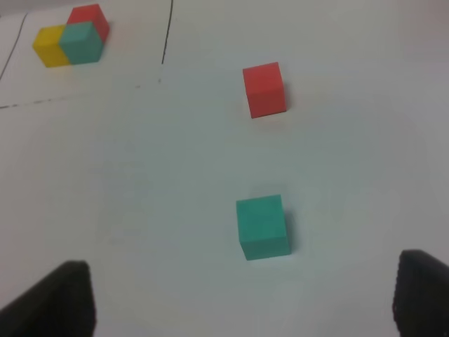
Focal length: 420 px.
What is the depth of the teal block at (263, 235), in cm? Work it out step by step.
Real span ≈ 5.2 cm
Edges: (258, 198), (267, 257)
Span in the image = √((267 - 258)² + (257 - 198)²) = 60 px
Depth = focal length × real span / span in the image = 420 × 5.2 / 60 = 36.4 cm
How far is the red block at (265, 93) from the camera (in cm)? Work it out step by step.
Real span ≈ 5.5 cm
Edges: (260, 65), (270, 114)
Span in the image = √((270 - 260)² + (114 - 65)²) = 50 px
Depth = focal length × real span / span in the image = 420 × 5.5 / 50 = 46.2 cm
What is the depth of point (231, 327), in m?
0.336
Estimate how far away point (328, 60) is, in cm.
51.1
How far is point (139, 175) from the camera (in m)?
0.451
